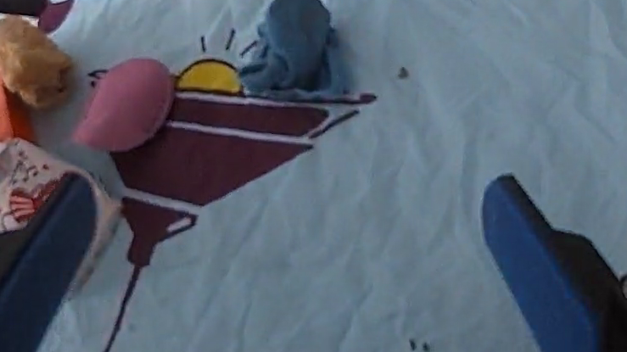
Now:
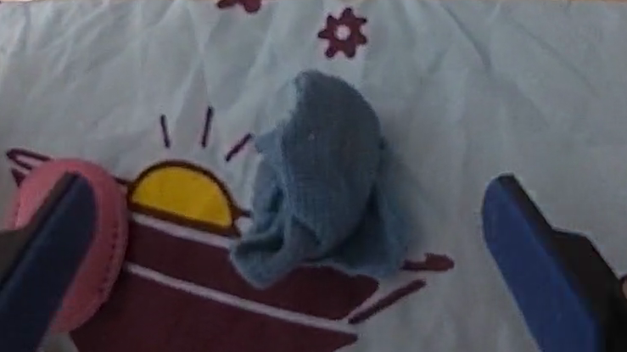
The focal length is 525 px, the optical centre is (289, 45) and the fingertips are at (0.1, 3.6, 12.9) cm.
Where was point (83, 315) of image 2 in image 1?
[131, 143]
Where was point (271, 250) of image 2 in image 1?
[258, 71]
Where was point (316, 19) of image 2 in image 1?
out of view
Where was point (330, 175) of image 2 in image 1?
[296, 31]
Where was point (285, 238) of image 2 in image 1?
[267, 63]
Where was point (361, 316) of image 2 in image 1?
[316, 134]
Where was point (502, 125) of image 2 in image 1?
[411, 24]
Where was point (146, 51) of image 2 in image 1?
[194, 4]
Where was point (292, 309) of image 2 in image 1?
[273, 132]
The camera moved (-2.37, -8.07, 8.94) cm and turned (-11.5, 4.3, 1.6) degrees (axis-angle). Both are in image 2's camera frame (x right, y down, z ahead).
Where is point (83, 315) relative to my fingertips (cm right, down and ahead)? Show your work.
In image 1: (131, 143)
Lens distortion: too large to triangulate
Depth ~ 13.7 cm
Right of the camera ~ -6.3 cm
Down from the camera ~ 8.3 cm
Offset = (right, down, depth) - fingertips = (-6.3, 8.3, 13.7) - (0.1, 3.6, 12.9) = (-6.4, 4.7, 0.8) cm
Between the fingers? no
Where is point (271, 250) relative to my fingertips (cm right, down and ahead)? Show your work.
In image 1: (258, 71)
Lens distortion: small
Without the rotation = (258, 71) rotated by (11.5, -4.3, -1.6) degrees = (217, -34)
Disparity in y = -34 - 250 = -284 px
Pixels from centre = -34 - 45 = -79 px
Depth = (focal length * move down - pixels from centre * move ahead) / disparity = (525 * (-8.07) - (-79) * 8.94) / (-284) = (-4236.75 - (-706.26)) / (-284) = -3530.49 / (-284) = 12.4 cm
Right of the camera ~ -0.5 cm
Down from the camera ~ 5.1 cm
Offset = (right, down, depth) - fingertips = (-0.5, 5.1, 12.4) - (0.1, 3.6, 12.9) = (-0.6, 1.5, -0.5) cm
Between the fingers? maybe
